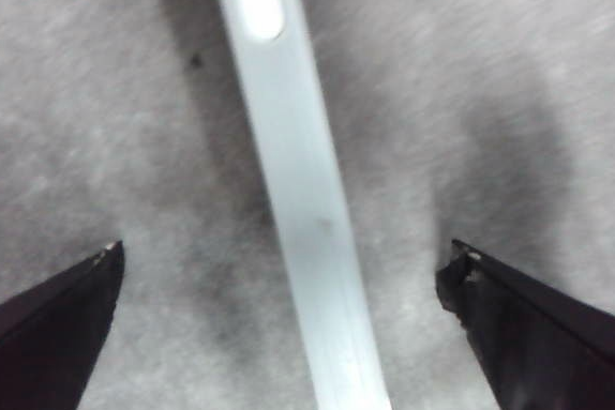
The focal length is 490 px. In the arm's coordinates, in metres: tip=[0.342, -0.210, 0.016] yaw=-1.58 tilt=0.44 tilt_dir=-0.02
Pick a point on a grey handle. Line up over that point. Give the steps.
Grey handle: pixel (294, 193)
Spot straight below the gripper: (286, 258)
Gap right in the picture ≈ 0.002 m
Gap up in the picture ≈ 0.018 m
Picture right, in the arm's axes = (cos(yaw), sin(yaw)) = (cos(-1.58), sin(-1.58)) = (-0.009, -1.000)
Picture up, in the arm's axes = (-sin(yaw), cos(yaw)) = (1.000, -0.009)
Move = gap right × picture right + gap up × picture up = 0.002 × (-0.009, -1.000) + 0.018 × (1.000, -0.009) = (0.018, -0.002) m
Goal = tip + move = (0.342, -0.210) + (0.018, -0.002) = (0.360, -0.212) m
Distance to move = √(0.018² + (-0.002)²) = 0.018 m
Lined up before the move (within 0.02 m)? 0.018 < 0.02, so yes
